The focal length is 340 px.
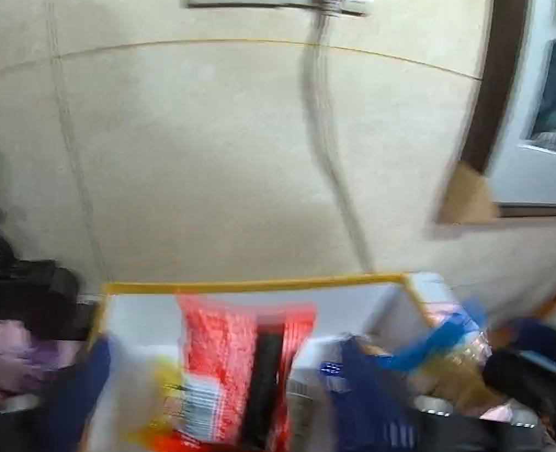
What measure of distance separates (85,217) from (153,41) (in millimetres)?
221

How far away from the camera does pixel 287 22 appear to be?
0.907 feet

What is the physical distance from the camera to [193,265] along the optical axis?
1.435 ft

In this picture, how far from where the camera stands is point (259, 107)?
326 millimetres

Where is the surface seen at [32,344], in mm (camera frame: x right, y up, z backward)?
(-320, -156, -338)

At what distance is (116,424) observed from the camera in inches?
10.28

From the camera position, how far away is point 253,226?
41.8 cm

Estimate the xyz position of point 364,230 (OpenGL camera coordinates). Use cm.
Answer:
(12.2, -0.5, -46.3)

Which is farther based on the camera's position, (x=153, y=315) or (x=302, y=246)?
(x=302, y=246)

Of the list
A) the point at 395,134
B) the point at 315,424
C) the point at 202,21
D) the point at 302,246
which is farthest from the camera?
the point at 302,246

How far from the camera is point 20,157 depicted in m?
0.29

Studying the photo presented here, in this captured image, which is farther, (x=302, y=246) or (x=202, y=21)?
(x=302, y=246)

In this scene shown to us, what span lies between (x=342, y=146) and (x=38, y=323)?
0.43 metres

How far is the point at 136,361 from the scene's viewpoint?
1.089 feet

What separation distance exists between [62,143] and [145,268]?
201 millimetres

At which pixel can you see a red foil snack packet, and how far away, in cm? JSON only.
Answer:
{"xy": [225, 364], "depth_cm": 10.2}

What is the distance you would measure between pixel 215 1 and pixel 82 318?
385 mm

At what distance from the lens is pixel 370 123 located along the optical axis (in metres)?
0.36
